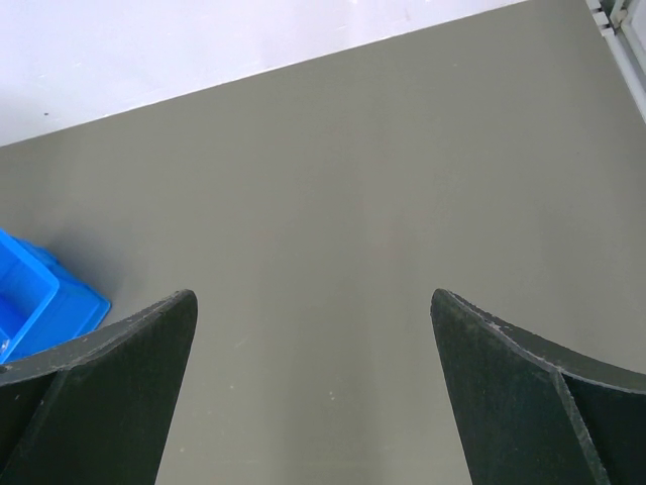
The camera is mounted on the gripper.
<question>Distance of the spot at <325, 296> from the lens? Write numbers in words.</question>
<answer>forty-three centimetres</answer>
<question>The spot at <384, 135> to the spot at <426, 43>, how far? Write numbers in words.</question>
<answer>sixteen centimetres</answer>
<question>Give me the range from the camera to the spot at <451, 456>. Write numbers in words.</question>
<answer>thirty-four centimetres</answer>
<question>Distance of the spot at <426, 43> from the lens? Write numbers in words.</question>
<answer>fifty-three centimetres</answer>
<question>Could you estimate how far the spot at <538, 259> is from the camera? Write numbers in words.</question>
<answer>thirty-eight centimetres</answer>
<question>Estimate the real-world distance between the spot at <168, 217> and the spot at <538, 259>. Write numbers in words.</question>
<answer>forty-five centimetres</answer>
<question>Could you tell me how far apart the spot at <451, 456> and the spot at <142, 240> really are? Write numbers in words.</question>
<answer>forty-five centimetres</answer>
